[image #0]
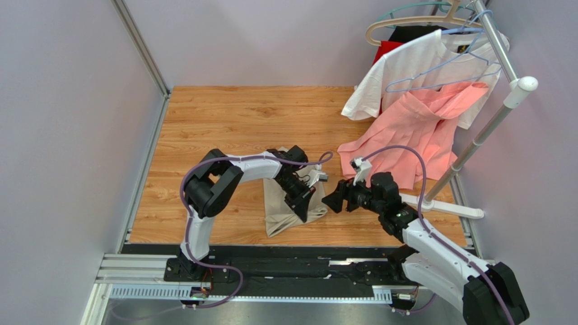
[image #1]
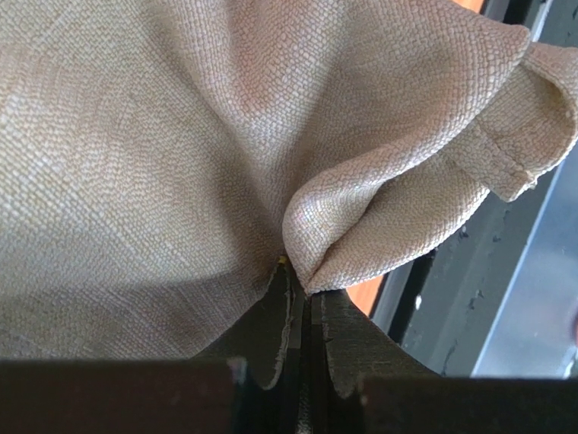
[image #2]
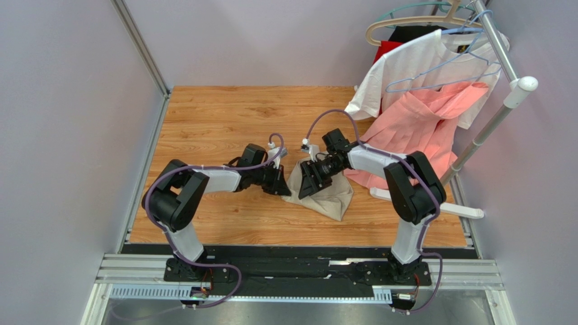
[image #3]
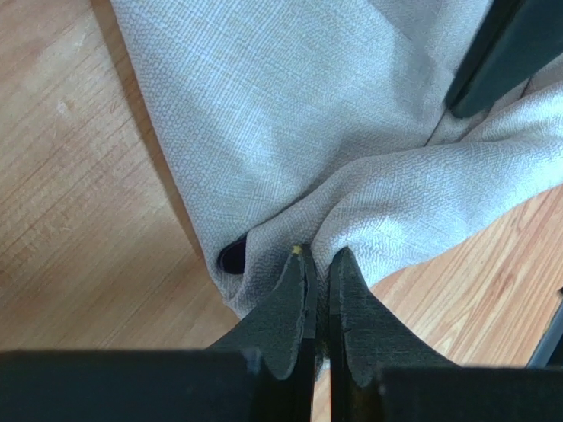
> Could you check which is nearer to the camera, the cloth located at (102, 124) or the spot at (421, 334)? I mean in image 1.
The cloth located at (102, 124).
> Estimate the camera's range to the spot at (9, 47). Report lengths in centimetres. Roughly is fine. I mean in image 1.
8 centimeters.
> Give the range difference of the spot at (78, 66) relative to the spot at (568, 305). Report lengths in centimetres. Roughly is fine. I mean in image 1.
-41 centimeters.
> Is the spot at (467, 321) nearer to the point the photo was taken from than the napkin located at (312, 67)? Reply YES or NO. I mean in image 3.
NO.
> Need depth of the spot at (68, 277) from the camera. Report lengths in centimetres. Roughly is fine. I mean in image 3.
13 centimeters.
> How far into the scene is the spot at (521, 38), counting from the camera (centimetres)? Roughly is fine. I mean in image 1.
8 centimeters.
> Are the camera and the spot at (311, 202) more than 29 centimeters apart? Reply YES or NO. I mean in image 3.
NO.
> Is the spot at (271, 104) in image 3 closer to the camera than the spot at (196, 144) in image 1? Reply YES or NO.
NO.
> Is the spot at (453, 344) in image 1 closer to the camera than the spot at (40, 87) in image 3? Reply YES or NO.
NO.
